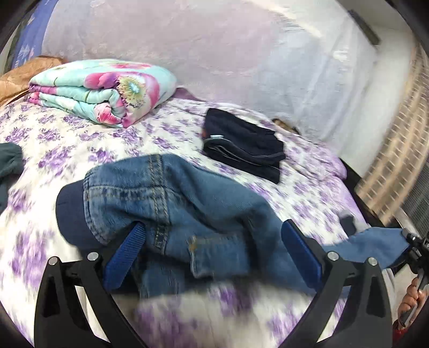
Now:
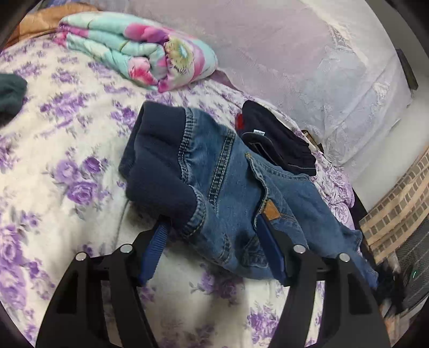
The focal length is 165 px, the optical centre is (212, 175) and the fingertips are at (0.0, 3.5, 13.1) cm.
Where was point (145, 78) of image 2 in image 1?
[110, 120]
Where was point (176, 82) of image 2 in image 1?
[135, 116]
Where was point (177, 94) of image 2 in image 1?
[140, 124]
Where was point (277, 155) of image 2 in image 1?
[241, 152]
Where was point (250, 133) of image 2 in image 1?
[208, 139]
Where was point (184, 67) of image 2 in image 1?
[138, 101]
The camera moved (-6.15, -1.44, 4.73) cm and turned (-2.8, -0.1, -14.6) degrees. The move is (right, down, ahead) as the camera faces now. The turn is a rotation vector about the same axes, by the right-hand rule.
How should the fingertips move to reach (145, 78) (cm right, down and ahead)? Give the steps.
In image 1: (110, 120)
Lens distortion: too large to triangulate
Depth by eye ≈ 23.0 cm
Right of the camera ≈ -11.6 cm
Down from the camera ≈ -16.7 cm
Offset = (right, down, depth) − fingertips = (-11.6, -16.7, 23.0) − (0.0, 3.5, 13.1) = (-11.6, -20.2, 9.9) cm
Would the fingertips close on that exact spot? no
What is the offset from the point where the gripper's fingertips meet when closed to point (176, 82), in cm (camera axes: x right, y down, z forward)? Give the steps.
In image 1: (135, 116)
Lens distortion: too large to triangulate
Depth by eye ≈ 26.3 cm
Right of the camera ≈ -6.7 cm
Down from the camera ≈ -17.1 cm
Offset = (right, down, depth) − fingertips = (-6.7, -17.1, 26.3) − (0.0, 3.5, 13.1) = (-6.7, -20.6, 13.2) cm
Would the fingertips close on that exact spot? no
